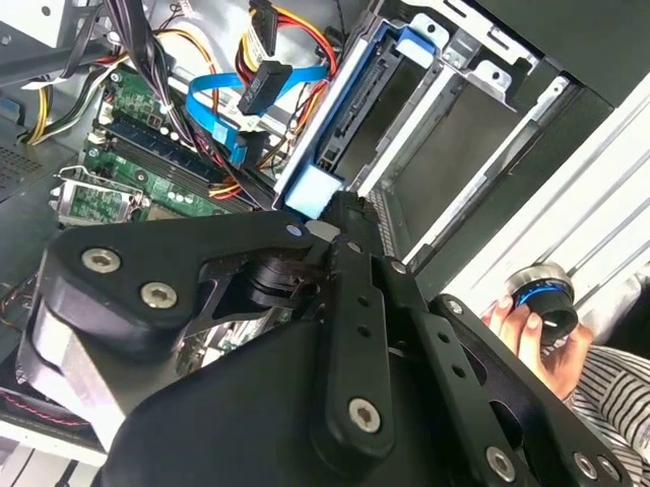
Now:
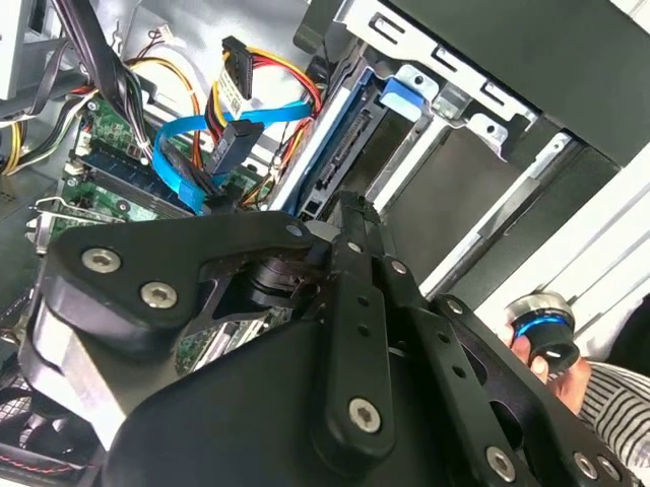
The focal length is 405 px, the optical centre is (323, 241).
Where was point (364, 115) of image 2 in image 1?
[379, 65]
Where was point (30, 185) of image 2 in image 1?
[53, 156]
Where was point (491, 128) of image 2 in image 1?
[496, 75]
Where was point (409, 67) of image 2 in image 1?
[422, 16]
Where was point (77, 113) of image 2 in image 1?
[101, 83]
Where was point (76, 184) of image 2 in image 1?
[97, 154]
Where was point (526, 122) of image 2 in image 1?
[528, 66]
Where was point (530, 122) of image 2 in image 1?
[532, 66]
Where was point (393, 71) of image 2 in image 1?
[408, 20]
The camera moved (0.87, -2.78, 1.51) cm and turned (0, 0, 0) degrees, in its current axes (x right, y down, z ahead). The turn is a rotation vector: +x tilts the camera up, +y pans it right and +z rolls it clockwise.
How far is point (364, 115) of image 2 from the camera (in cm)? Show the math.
Same point in image 1: (379, 65)
Lens distortion: small
Corrected for the turn = (379, 65) rotated by (0, 0, 0) degrees = (379, 65)
Disparity in y = 65 - 115 = -50 px
Pixels from centre = 65 - 241 = -176 px
Depth = (focal length * move down - pixels from centre * move ahead) / disparity = (405 * (-2.78) - (-176) * 1.51) / (-50) = (-1125.9 - (-265.76)) / (-50) = -860.14 / (-50) = 17.2 cm
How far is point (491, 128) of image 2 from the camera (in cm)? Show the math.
Same point in image 1: (496, 75)
Lens distortion: small
Corrected for the turn = (496, 75) rotated by (0, 0, 0) degrees = (496, 75)
Disparity in y = 75 - 128 = -53 px
Pixels from centre = 75 - 241 = -166 px
Depth = (focal length * move down - pixels from centre * move ahead) / disparity = (405 * (-2.78) - (-166) * 1.51) / (-53) = (-1125.9 - (-250.66)) / (-53) = -875.24 / (-53) = 16.5 cm
